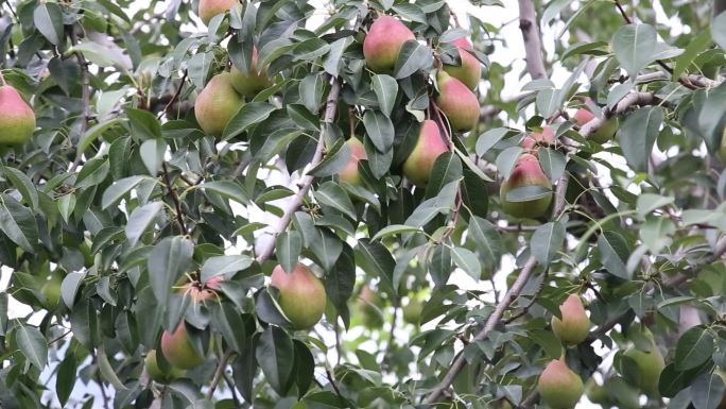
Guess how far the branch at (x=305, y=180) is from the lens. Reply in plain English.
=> The distance from the camera to the branch at (x=305, y=180) is 2.0 m.
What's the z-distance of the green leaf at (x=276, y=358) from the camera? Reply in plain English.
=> The z-distance from the camera to the green leaf at (x=276, y=358) is 1.9 m.
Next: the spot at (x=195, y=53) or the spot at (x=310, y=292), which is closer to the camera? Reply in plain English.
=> Of the spot at (x=195, y=53) and the spot at (x=310, y=292), nearest the camera position is the spot at (x=310, y=292).
